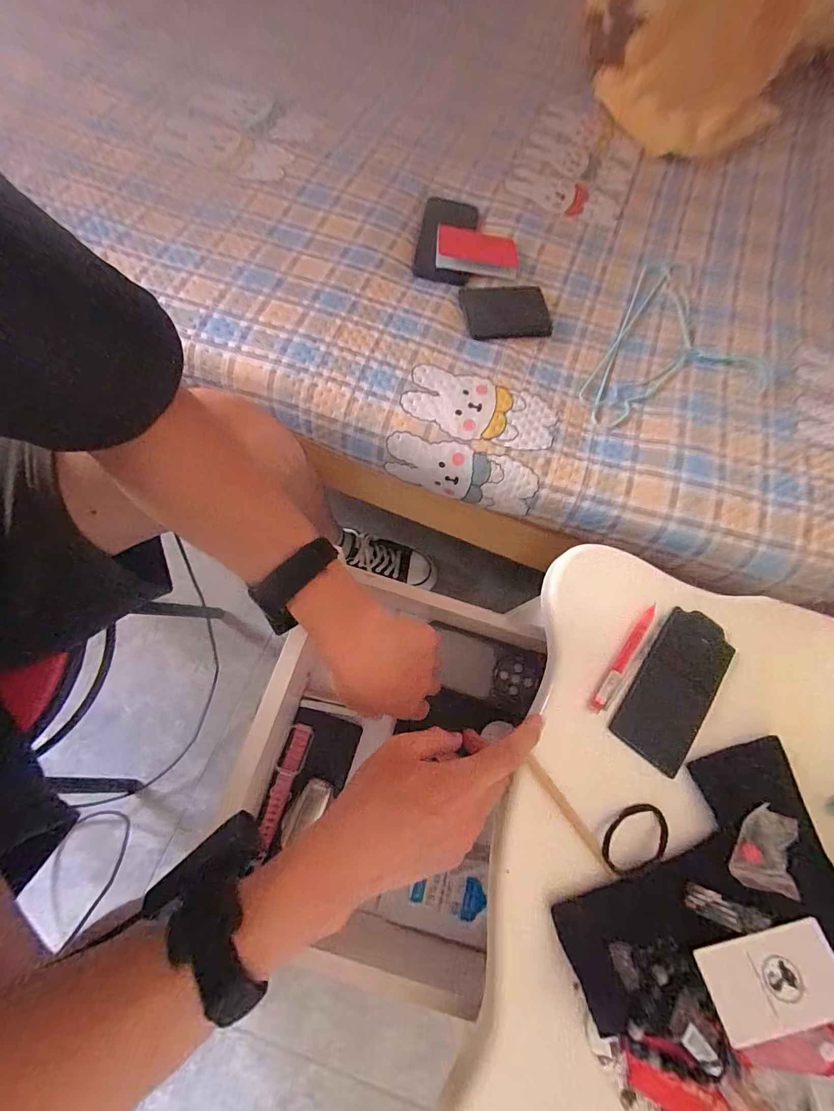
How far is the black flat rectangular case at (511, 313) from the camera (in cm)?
53.0
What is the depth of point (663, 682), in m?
0.36
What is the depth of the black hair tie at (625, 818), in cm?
32.8
